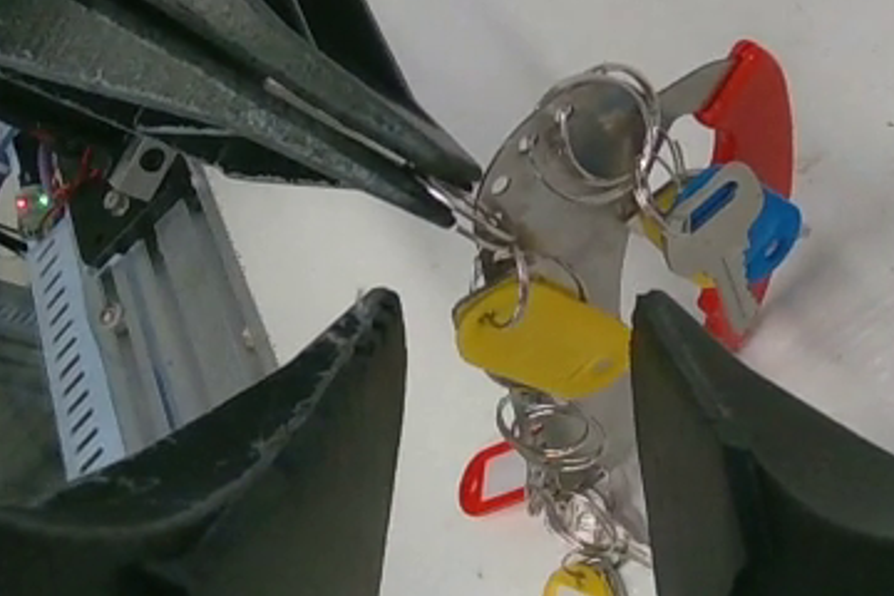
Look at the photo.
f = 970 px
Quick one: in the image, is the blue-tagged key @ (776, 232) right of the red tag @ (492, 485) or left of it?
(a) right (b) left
a
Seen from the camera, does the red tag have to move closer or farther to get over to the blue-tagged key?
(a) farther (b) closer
b
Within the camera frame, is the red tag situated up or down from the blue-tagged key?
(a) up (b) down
b
